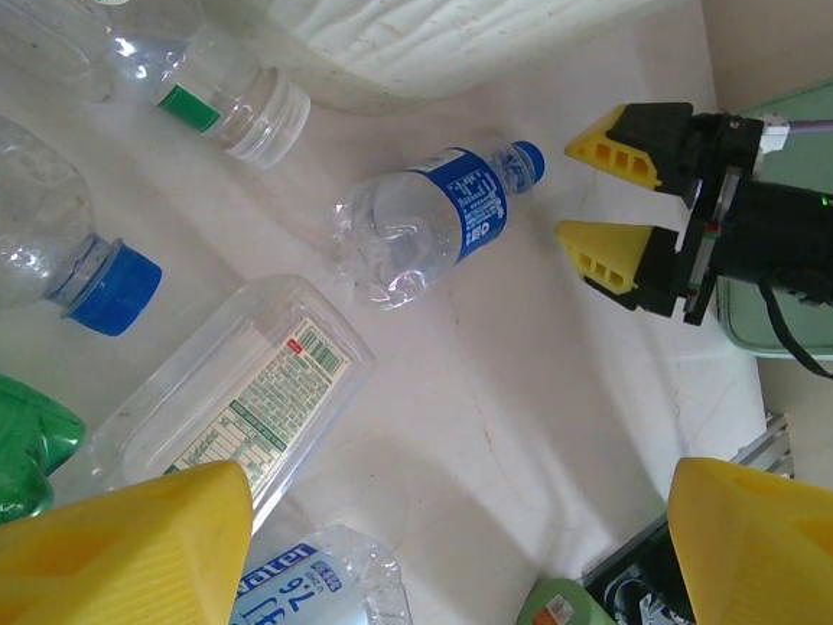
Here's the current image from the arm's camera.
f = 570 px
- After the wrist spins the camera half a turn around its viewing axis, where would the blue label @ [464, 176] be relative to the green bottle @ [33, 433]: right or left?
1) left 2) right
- 1
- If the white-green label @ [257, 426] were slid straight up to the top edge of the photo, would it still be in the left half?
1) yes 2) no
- 1
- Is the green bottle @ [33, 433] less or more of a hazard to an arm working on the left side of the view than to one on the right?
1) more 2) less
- 1
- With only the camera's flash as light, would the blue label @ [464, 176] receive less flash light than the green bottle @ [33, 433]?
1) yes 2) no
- 1
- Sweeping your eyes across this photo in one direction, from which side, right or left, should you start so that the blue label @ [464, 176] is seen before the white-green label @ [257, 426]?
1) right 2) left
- 1
